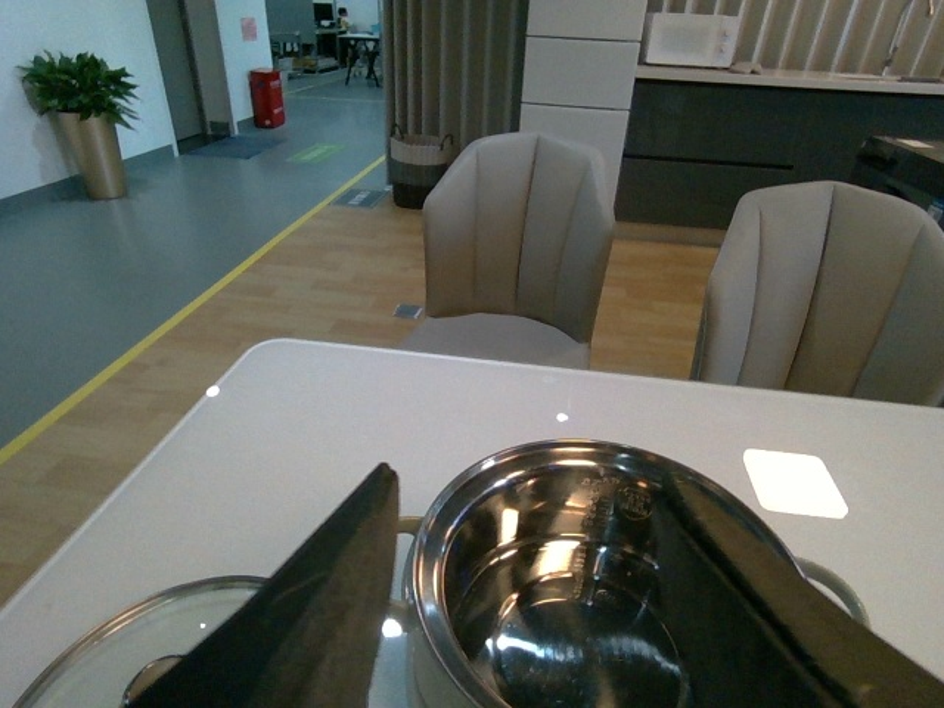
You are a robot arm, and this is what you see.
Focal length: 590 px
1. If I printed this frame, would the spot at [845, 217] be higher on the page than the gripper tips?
yes
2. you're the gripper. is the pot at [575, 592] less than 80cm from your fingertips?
yes
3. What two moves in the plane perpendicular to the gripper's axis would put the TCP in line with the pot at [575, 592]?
right by 7.1cm; down by 30.2cm
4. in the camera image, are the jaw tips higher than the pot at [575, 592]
yes
